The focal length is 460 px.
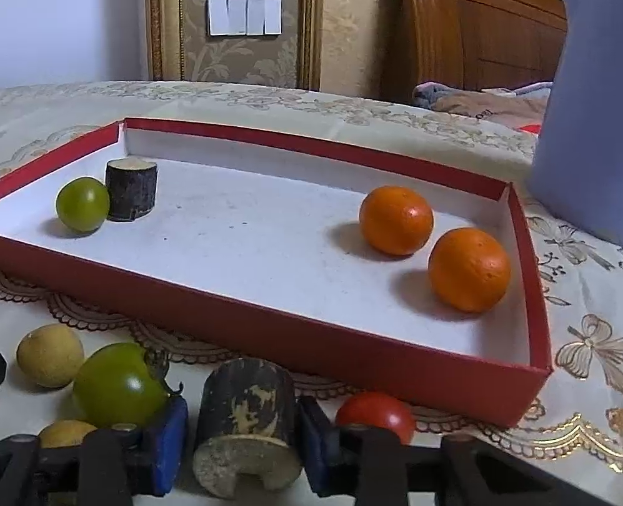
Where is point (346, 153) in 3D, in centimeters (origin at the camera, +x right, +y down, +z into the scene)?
(2.6, -7.2, 33.1)

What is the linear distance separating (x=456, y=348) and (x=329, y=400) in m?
0.07

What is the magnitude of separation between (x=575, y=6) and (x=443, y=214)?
234 mm

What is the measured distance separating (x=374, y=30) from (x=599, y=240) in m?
1.01

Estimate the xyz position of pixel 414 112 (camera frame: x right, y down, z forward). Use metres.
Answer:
(0.140, -0.188, 0.593)

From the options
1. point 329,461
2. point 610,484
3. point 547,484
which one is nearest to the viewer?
point 547,484

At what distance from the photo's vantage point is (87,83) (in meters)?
0.69

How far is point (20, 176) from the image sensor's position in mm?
273

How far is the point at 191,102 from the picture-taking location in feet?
1.77

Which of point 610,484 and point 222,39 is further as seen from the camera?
point 222,39

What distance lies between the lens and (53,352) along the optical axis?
0.514ft

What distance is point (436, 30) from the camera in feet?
3.68

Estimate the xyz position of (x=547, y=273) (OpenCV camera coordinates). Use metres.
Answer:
(0.153, 0.010, 0.274)

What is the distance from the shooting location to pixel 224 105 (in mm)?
534

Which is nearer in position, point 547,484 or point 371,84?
point 547,484

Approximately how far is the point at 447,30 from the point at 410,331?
118.6 centimetres

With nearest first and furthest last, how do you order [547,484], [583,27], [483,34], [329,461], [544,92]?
[547,484]
[329,461]
[583,27]
[483,34]
[544,92]

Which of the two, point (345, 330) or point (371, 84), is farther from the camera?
point (371, 84)

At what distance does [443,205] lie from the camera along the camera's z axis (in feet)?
1.05

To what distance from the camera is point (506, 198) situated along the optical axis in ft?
0.99

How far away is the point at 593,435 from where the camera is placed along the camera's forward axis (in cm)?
16.5

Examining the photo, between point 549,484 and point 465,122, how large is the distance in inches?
22.78

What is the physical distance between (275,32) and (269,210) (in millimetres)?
835
